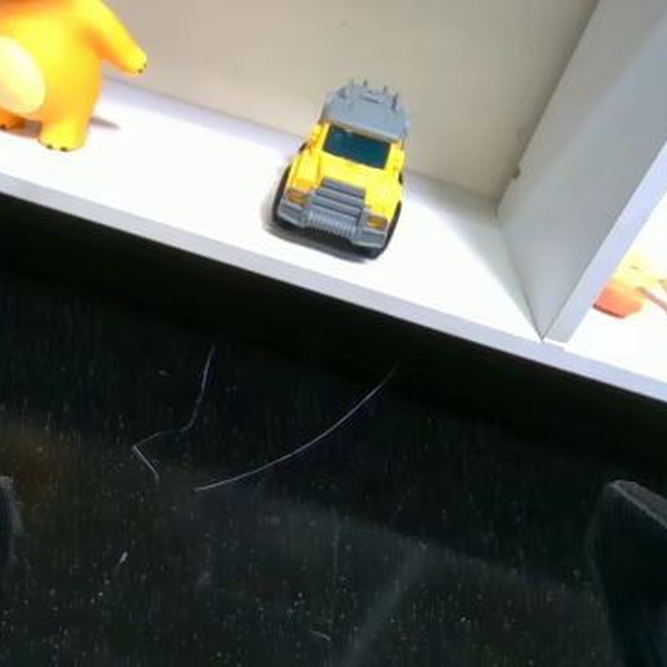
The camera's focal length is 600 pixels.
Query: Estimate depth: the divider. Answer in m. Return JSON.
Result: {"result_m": 0.264}
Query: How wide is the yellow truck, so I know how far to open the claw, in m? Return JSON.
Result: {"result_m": 0.053}
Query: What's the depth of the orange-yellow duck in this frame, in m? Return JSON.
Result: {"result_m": 0.305}
